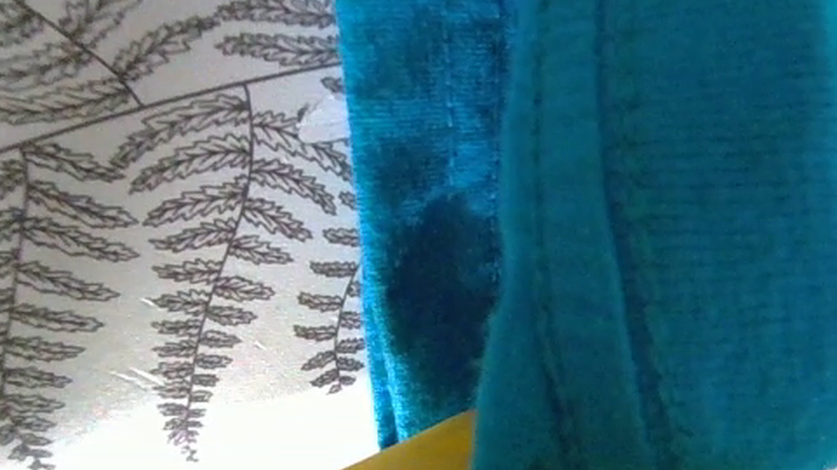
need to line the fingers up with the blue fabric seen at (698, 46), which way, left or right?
It's right for the blue fabric seen at (698, 46).
